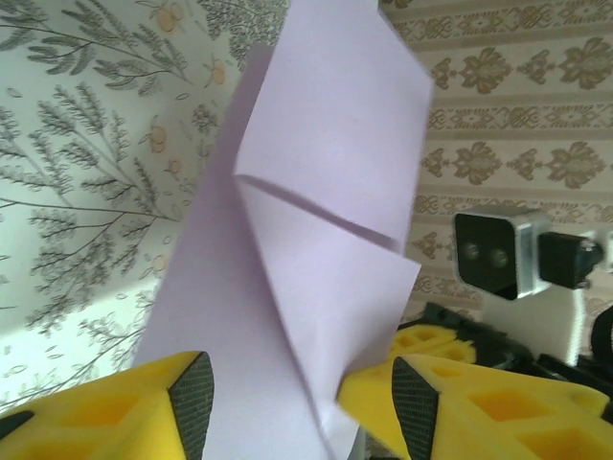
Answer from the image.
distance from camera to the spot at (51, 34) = 145mm.
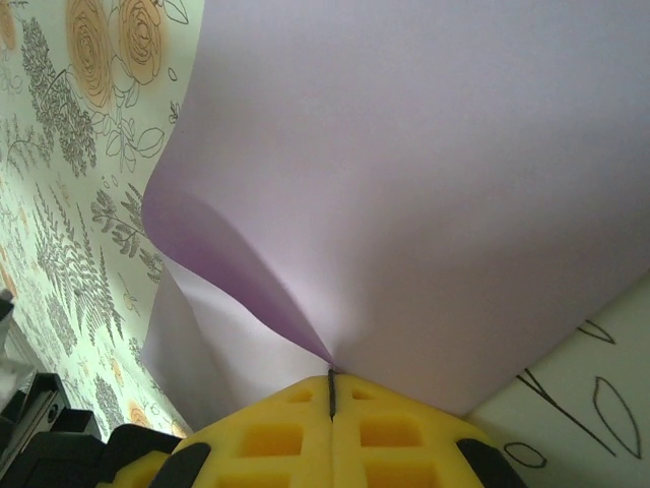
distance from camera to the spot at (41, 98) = 192mm.
